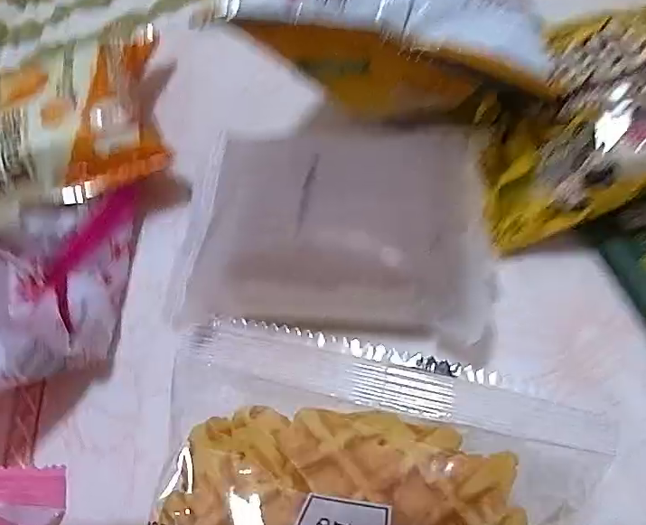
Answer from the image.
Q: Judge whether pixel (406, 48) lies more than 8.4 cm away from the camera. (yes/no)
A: yes
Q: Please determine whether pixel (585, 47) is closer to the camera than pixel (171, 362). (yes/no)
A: yes
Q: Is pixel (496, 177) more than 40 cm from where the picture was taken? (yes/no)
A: no
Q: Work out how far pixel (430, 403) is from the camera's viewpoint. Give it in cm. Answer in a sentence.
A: Pixel (430, 403) sits 12.4 cm from the camera.
